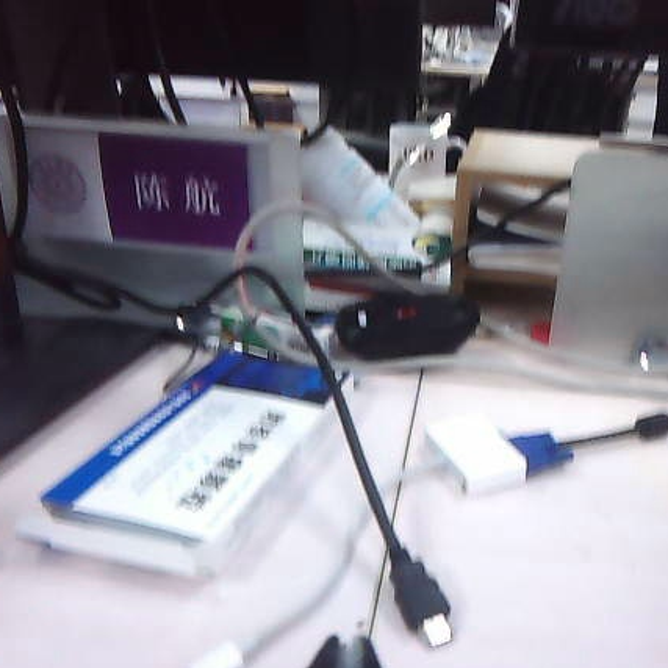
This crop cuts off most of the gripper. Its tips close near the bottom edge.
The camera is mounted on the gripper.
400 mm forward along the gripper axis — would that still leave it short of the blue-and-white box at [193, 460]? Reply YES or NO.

NO.

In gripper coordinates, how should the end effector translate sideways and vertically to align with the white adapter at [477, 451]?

Right: 43 mm / down: 163 mm.

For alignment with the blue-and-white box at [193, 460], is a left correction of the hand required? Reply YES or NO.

YES.

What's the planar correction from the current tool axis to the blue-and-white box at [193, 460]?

Left: 116 mm / down: 149 mm.

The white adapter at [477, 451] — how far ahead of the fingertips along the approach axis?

About 283 mm.

